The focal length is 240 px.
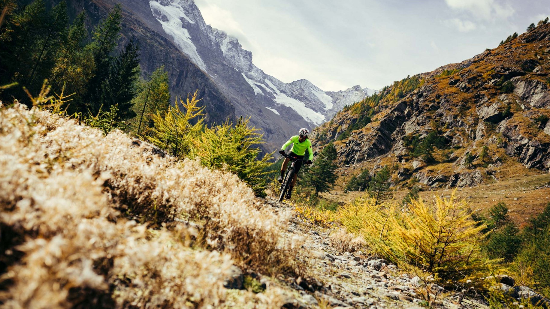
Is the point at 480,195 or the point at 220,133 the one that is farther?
the point at 480,195

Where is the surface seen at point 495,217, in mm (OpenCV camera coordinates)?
(33117, 9453, 36284)

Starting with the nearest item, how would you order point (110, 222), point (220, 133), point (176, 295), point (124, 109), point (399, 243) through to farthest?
1. point (176, 295)
2. point (110, 222)
3. point (399, 243)
4. point (220, 133)
5. point (124, 109)

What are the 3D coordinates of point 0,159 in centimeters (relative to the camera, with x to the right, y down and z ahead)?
(-189, 4, 167)

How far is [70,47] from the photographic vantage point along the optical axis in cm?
4566

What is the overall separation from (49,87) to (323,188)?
46336 millimetres

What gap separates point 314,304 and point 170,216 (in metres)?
2.30

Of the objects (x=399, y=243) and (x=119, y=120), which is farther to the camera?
(x=119, y=120)

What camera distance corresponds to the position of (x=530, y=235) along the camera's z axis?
31651mm

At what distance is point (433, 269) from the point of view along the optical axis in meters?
6.14

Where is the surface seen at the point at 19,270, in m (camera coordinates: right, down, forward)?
(-1.27, 0.58, 1.19)

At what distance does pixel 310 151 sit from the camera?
37.3ft

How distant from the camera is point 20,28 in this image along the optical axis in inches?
1381

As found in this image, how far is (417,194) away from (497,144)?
103 feet

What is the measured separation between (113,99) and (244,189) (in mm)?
44880

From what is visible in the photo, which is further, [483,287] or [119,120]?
[119,120]

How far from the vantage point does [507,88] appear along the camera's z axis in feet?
256

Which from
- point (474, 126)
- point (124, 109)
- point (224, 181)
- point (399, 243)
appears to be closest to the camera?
point (224, 181)

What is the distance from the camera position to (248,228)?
3462 millimetres

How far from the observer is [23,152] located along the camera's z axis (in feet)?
7.09

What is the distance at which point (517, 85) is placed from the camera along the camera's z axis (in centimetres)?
7791

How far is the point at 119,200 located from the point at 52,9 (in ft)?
258

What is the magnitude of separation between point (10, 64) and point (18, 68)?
2536 millimetres
